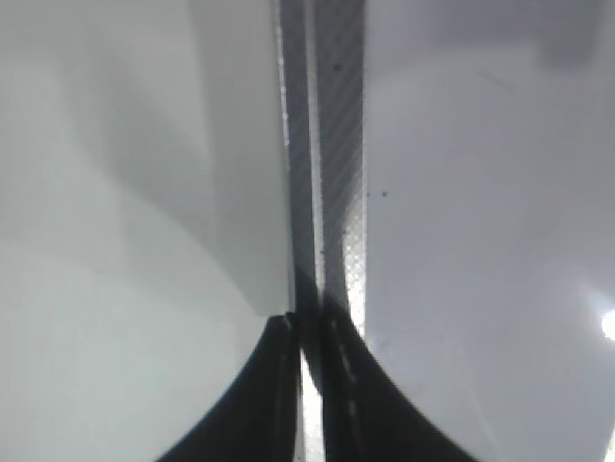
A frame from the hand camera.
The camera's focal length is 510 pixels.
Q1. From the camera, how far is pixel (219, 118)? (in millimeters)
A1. 130 millimeters

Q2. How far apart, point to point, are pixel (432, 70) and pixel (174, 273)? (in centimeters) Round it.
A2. 9 centimeters

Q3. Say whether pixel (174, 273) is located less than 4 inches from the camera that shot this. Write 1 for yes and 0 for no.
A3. 0

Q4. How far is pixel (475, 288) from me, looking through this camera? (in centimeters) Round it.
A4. 15 centimeters

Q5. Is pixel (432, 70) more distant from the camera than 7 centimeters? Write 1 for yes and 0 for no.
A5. 1

